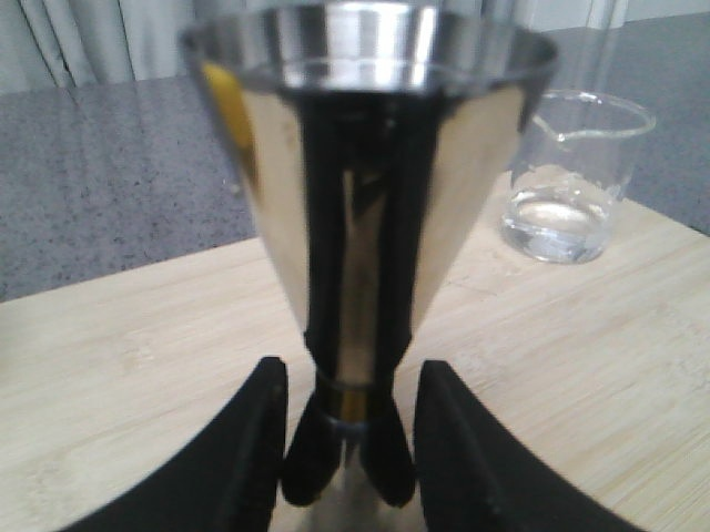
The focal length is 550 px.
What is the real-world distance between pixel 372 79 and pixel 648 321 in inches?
6.42

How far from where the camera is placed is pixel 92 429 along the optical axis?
15.3 centimetres

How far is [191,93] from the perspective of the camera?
0.46m

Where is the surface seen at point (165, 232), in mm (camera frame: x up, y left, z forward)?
(6, 96, 277)

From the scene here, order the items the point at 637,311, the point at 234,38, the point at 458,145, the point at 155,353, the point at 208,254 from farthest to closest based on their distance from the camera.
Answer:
the point at 208,254
the point at 637,311
the point at 155,353
the point at 234,38
the point at 458,145

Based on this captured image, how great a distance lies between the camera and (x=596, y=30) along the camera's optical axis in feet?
2.48

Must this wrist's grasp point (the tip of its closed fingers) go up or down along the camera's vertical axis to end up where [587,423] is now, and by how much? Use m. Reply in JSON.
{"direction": "down", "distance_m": 0.020}

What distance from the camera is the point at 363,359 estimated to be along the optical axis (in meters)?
0.09

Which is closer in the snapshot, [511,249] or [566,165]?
[566,165]

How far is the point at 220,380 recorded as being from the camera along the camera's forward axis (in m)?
0.17

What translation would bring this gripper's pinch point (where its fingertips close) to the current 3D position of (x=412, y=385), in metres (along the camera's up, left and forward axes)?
(-0.012, -0.018, 0.057)

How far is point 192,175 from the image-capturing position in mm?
333

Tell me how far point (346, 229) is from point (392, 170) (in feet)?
0.04

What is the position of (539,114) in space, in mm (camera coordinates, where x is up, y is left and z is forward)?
(54, -77, 232)

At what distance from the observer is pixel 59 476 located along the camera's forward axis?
140mm

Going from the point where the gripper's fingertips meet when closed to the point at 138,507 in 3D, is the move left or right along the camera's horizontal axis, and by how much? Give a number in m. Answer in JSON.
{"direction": "left", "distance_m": 0.025}

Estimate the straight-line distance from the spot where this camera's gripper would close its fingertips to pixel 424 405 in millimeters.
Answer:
15

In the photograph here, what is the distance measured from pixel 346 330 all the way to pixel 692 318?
7.00 inches

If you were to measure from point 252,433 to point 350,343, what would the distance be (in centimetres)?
2.4

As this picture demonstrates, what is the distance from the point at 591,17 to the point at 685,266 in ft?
2.15

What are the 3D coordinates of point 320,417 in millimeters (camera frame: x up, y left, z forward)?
(-33, 7, 105)

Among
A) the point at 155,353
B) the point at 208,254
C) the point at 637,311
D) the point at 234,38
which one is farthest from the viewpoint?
the point at 208,254

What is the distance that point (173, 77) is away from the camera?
50.3cm

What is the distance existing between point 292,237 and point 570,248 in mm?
192

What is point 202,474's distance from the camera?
0.238 feet

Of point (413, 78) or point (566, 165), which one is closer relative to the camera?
point (413, 78)

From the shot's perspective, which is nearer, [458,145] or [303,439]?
[458,145]
